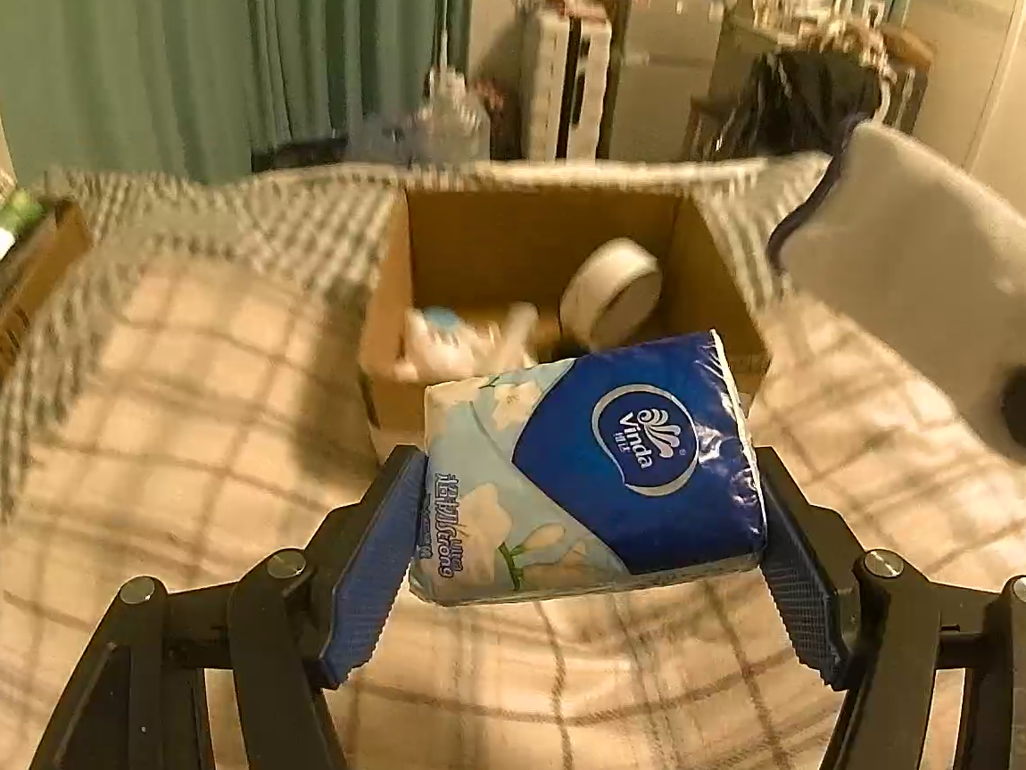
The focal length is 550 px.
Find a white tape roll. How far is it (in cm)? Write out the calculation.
Pixel: (615, 288)
Edges: (578, 340), (645, 250)
Apparent size = √((645 − 578)² + (340 − 250)²) = 112 px
Actual size ≈ 8.2 cm
Depth = focal length × actual size ÷ apparent size = 550 × 8.2 ÷ 112 = 40.3 cm
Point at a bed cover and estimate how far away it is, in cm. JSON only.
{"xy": [179, 426], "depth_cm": 24.6}
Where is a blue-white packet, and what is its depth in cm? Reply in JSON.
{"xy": [610, 469], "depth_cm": 10.2}
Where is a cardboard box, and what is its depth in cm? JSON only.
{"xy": [476, 252], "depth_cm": 42.3}
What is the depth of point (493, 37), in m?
2.090
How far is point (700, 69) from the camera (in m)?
1.991
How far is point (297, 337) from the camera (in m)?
0.336
